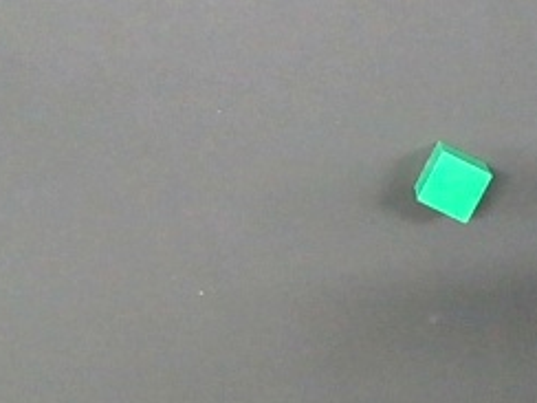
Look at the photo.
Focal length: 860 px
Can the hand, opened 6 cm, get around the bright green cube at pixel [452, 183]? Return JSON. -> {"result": true}
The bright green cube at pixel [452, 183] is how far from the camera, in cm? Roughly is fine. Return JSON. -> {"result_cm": 52}
